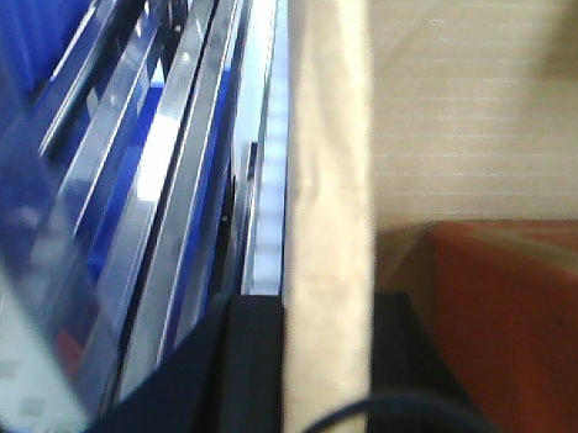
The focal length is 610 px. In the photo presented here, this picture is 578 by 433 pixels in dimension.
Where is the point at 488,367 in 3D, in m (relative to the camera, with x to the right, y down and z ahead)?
(0.079, 0.059, 0.247)

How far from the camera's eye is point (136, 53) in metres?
0.732

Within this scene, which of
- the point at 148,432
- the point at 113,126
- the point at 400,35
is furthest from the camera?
the point at 113,126

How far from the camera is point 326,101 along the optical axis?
85 millimetres

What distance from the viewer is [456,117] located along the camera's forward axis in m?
0.266

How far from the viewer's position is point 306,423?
0.273 ft

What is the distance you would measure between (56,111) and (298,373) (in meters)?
0.576

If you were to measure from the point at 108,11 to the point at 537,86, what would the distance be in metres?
0.603

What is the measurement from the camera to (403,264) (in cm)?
27.5

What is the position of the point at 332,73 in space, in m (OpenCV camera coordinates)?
(0.006, -0.020, 0.085)

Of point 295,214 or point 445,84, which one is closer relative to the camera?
point 295,214

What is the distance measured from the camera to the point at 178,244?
499 mm

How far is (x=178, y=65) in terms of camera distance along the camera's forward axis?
66.9 cm

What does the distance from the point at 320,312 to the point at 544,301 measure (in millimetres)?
133

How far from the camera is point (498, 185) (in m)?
0.270

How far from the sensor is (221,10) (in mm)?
762

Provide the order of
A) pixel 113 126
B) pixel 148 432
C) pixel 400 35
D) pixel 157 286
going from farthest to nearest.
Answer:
pixel 113 126 > pixel 157 286 > pixel 400 35 > pixel 148 432

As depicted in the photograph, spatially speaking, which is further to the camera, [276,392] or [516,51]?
[516,51]

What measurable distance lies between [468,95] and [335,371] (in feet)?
0.681

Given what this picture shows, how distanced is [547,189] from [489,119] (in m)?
0.041

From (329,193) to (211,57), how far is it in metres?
0.629

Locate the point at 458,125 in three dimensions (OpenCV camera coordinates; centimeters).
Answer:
(7.5, -4.0, 26.6)
